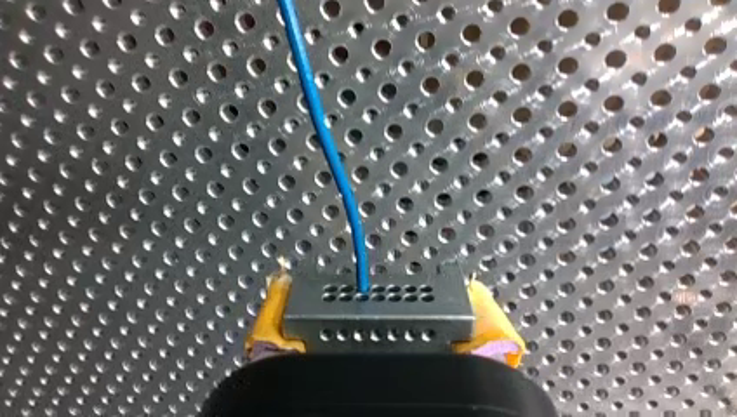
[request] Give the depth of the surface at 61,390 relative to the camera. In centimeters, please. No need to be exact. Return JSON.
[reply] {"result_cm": 38}
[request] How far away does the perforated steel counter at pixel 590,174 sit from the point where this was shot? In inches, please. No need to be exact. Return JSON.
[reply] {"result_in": 10}
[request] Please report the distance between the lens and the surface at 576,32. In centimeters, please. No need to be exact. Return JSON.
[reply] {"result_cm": 23}
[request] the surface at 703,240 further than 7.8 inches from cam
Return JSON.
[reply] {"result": true}
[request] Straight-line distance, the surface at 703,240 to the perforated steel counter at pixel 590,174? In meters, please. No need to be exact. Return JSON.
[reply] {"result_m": 0.07}
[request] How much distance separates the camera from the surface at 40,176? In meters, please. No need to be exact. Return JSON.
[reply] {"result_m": 0.29}
